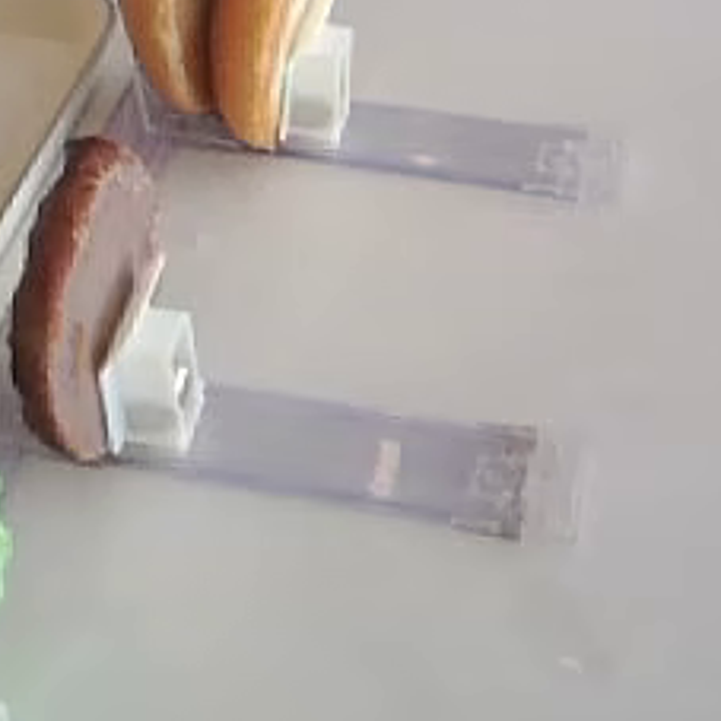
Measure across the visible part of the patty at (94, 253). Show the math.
Real size ≈ 8.3 cm
Endpoints: (46, 441), (123, 143)
Apparent size = √((123 - 46)² + (441 - 143)²) = 308 px
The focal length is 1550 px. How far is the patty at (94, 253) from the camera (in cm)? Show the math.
Distance from the camera = focal length · real size / apparent size = 1550 · 8.3 / 308 = 41.8 cm
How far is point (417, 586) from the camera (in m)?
0.427
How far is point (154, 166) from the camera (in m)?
0.556
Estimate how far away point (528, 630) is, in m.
0.417
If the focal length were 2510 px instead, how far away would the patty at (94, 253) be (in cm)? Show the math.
Distance from the camera = focal length · real size / apparent size = 2510 · 8.3 / 308 = 67.6 cm
